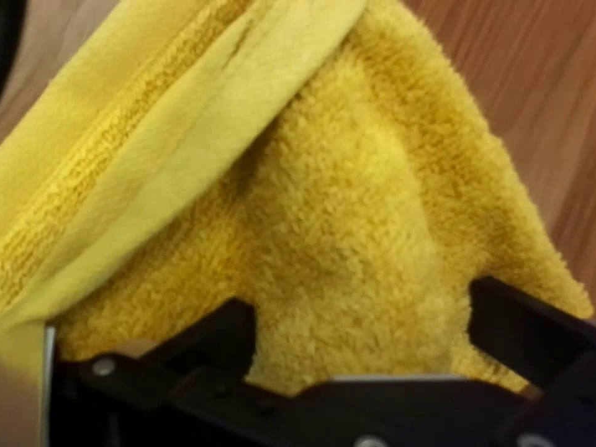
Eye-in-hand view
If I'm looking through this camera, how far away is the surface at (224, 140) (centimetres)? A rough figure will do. 12 cm
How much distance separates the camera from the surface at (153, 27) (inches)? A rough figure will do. 5 in
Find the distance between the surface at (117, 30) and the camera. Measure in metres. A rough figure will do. 0.12 m
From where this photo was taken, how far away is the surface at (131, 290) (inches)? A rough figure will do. 5 in
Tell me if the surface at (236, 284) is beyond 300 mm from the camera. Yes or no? No
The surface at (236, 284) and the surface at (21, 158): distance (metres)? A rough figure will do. 0.07 m
